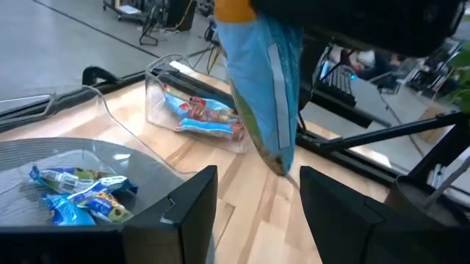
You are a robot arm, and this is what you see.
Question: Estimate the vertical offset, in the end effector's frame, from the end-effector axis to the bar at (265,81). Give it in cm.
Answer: Up: 4 cm.

